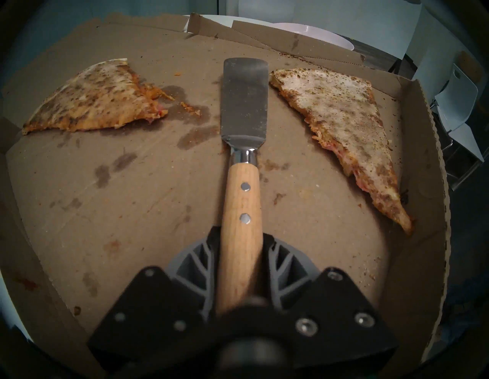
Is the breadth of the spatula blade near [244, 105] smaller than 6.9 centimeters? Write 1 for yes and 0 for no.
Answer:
1
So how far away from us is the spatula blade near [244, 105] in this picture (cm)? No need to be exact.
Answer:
16
